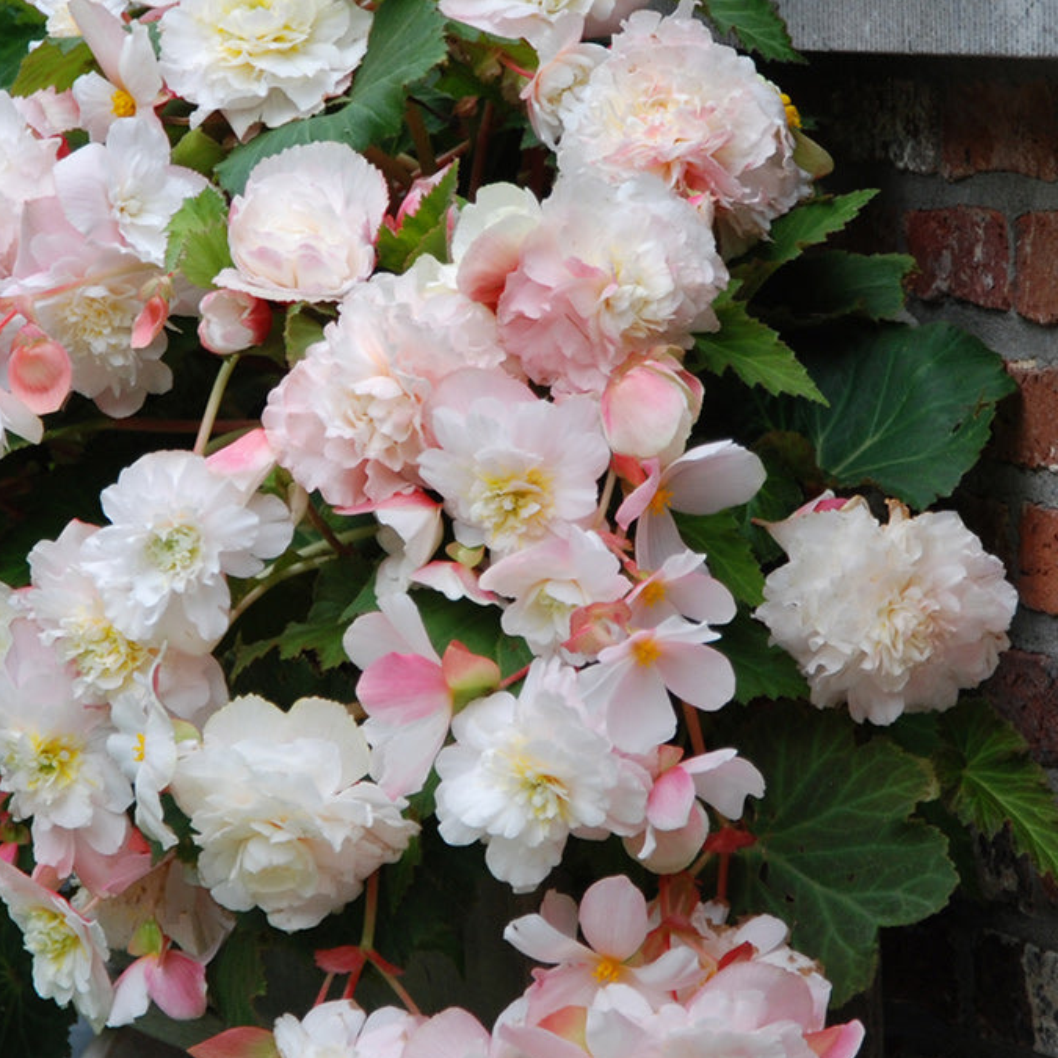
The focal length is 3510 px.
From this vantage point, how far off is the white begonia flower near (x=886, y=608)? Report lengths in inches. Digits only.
50.2
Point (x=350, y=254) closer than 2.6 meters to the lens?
Yes.
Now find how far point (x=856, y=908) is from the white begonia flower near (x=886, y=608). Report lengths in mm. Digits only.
110
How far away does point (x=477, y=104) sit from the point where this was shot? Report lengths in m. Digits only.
1.408
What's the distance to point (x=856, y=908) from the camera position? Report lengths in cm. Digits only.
127.8
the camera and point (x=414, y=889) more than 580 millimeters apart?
Yes.
